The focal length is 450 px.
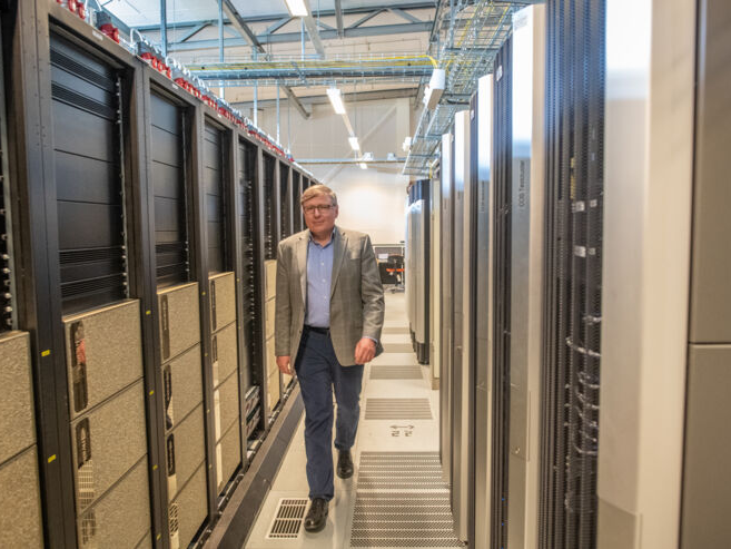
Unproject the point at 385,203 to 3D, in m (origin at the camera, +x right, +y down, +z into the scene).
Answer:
(0.53, -1.87, 11.82)

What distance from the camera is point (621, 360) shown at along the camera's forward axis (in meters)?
0.61

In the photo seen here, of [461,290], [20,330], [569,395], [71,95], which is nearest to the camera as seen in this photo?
[569,395]

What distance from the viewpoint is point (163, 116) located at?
5.55 ft

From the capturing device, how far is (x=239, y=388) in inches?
94.9

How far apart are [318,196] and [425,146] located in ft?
15.5

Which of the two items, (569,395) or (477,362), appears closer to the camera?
(569,395)

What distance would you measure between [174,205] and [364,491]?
1.67m

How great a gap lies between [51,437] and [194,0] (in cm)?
585

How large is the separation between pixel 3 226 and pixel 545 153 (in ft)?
3.68

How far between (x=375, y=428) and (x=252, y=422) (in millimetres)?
870

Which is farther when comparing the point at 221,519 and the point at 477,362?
the point at 221,519

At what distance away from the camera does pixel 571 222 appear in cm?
79

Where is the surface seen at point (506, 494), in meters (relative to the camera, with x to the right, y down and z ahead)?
(0.37, 0.58, 1.19)

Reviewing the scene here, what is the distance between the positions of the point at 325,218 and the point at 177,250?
636 mm

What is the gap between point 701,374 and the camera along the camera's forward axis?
1.93ft

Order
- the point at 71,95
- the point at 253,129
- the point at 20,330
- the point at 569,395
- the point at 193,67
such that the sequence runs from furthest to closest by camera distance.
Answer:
the point at 193,67 → the point at 253,129 → the point at 71,95 → the point at 20,330 → the point at 569,395

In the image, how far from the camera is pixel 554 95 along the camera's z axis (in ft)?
2.81

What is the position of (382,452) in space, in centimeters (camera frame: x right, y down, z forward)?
(10, 109, 276)

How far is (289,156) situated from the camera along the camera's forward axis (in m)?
4.22

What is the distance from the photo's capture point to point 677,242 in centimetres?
57

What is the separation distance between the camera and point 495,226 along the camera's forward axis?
1206 millimetres

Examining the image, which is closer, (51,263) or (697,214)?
(697,214)
